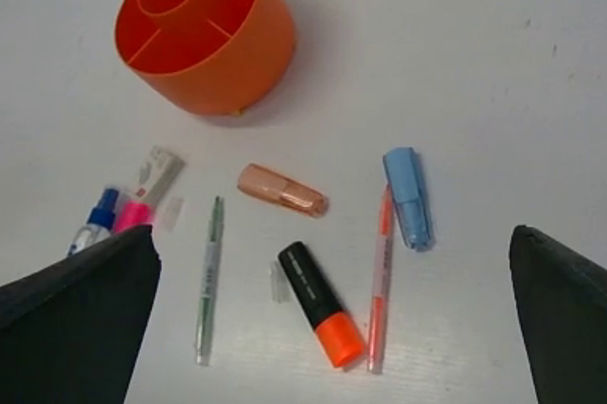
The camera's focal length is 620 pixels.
Measured at the fingertips, my distance to the orange pen at pixel (x=385, y=232) is 13 in.
From the end effector fingertips to the orange-black highlighter at pixel (x=333, y=323) it is 13 in.
Looking down the gripper's axis, the fingertips are behind the blue cap at pixel (x=402, y=166) by 9 in.
With the gripper as reference, the blue cap at pixel (x=402, y=166) sits to the right.
